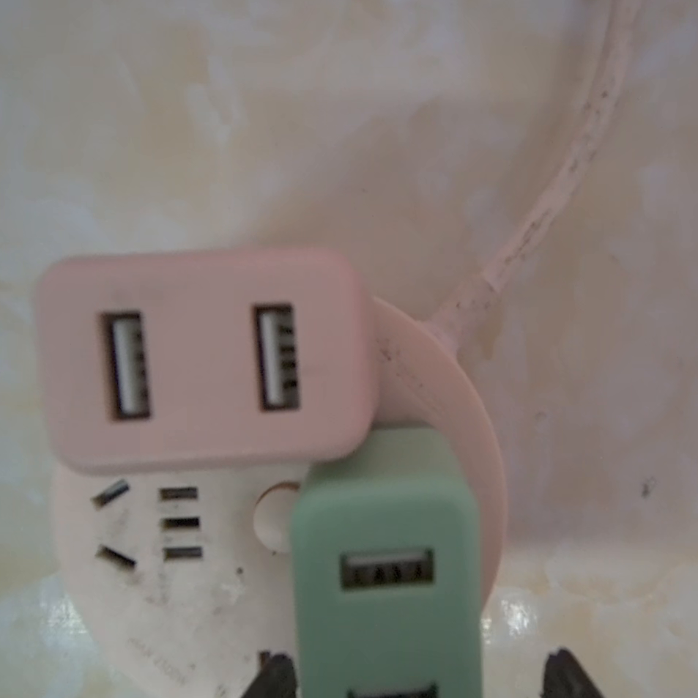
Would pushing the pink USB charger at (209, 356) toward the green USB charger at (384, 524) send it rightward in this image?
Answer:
yes
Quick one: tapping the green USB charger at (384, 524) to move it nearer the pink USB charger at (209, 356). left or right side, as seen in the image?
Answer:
right
